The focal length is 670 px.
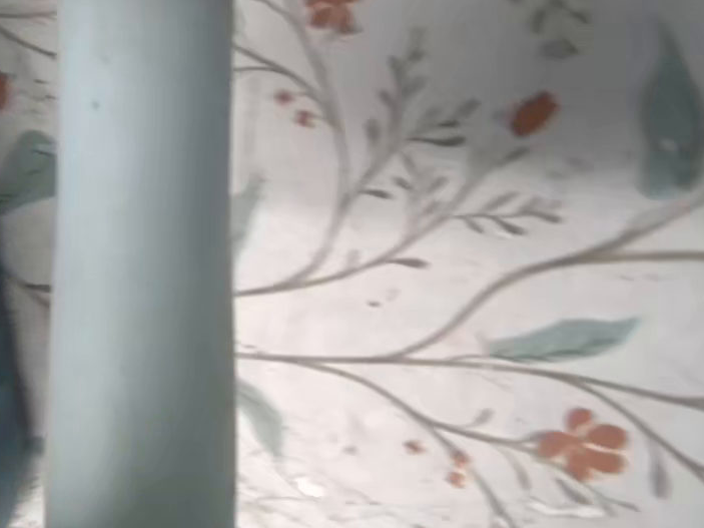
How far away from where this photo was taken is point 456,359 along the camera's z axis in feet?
0.582

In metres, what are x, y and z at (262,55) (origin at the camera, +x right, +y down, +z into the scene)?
(-0.022, -0.048, 0.164)

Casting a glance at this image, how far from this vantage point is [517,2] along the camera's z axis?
15.7 centimetres

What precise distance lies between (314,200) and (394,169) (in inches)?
0.79

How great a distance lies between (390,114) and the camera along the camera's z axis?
0.541 ft

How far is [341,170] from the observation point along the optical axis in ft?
0.555

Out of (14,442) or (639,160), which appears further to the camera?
(14,442)

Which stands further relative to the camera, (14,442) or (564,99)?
(14,442)

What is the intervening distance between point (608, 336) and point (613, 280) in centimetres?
1.2

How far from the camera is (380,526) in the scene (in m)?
0.190

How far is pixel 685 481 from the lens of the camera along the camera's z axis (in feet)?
0.584

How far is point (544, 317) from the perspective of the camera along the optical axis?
0.568 feet

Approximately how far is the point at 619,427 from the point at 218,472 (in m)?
0.127

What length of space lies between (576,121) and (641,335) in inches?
1.79

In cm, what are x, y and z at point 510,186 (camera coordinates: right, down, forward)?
(3.3, -1.7, 16.7)

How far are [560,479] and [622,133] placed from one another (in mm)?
75

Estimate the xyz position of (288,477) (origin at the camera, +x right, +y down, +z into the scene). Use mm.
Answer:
(-19, 53, 189)

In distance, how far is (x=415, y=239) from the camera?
172 millimetres

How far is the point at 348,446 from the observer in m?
0.186
